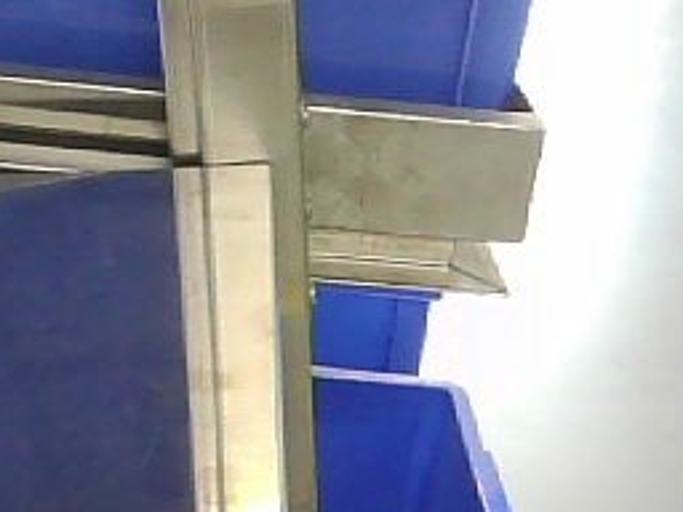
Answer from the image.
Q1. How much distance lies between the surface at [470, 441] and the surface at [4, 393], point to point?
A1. 76.6 centimeters

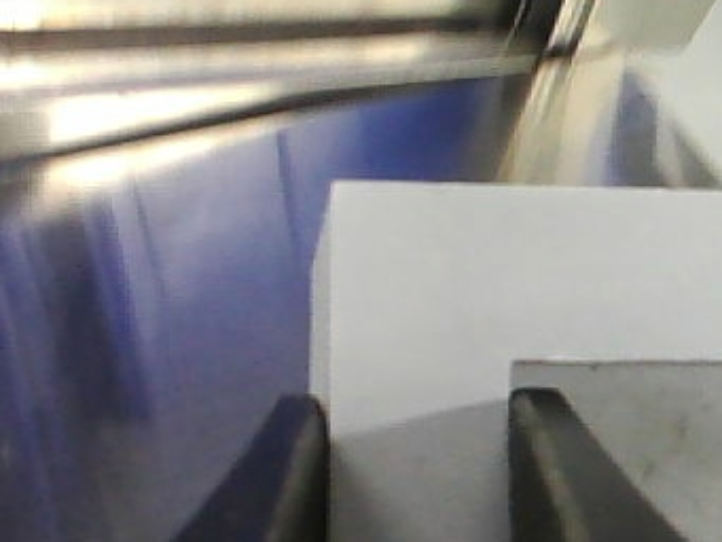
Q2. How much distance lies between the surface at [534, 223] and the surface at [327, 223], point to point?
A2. 2.3 centimeters

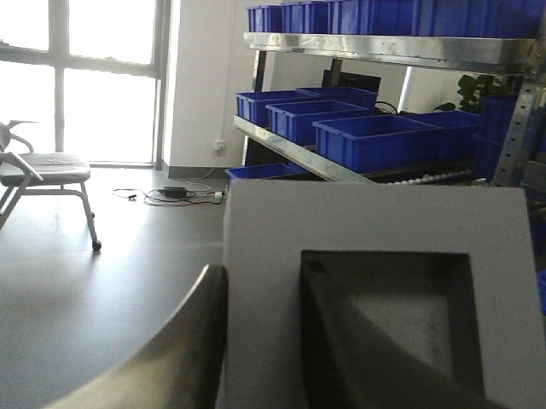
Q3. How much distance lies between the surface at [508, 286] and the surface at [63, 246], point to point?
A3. 253.4 centimeters

